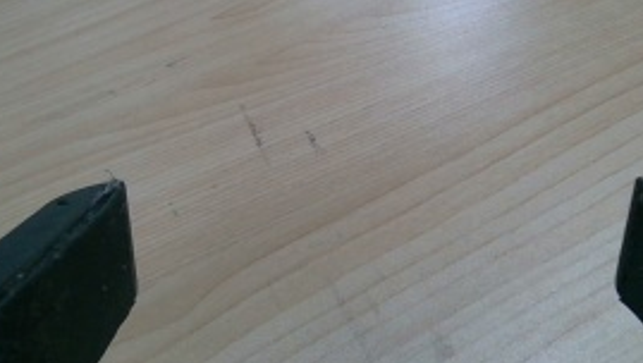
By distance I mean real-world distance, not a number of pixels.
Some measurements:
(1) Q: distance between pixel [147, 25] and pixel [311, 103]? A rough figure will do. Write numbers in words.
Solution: thirteen centimetres
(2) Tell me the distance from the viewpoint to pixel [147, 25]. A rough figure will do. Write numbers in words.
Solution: thirty centimetres
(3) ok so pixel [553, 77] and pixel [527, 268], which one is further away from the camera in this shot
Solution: pixel [553, 77]
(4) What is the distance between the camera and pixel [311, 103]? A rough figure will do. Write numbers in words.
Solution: twenty-four centimetres
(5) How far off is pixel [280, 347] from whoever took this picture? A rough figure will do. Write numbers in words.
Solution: seventeen centimetres
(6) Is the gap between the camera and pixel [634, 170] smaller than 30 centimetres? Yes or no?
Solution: yes
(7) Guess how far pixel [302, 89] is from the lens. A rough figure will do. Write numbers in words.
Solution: twenty-four centimetres
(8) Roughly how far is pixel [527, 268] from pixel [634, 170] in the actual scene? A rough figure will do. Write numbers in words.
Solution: six centimetres
